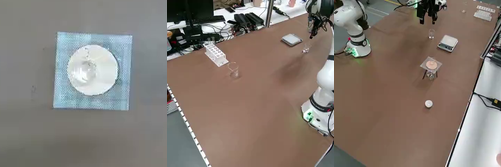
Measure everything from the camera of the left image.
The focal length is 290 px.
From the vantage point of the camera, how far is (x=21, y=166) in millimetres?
639

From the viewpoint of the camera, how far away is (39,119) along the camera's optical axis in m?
0.629

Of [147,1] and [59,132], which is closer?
[147,1]

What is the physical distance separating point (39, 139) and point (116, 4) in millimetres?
325

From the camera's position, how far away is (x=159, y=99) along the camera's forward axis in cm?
59.0

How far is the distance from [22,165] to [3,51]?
0.809 ft

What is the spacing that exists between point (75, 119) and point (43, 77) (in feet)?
0.361

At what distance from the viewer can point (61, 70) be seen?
0.493m

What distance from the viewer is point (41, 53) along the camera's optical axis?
621mm

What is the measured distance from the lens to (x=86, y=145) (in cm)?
61.7

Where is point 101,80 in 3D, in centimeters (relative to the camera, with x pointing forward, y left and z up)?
(47.8, -3.1, 0.4)

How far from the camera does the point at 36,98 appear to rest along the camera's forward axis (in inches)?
24.69

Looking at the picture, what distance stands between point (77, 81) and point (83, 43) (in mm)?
64

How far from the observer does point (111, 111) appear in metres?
0.606

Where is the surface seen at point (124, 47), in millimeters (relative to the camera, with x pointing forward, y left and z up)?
(480, -68, 59)

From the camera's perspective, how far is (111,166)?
24.09 inches

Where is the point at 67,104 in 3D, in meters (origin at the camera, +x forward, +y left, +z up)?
(0.498, 0.026, -0.036)

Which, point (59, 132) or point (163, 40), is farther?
point (59, 132)

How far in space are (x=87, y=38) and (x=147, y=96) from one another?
19.3cm

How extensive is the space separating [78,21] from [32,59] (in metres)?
0.124
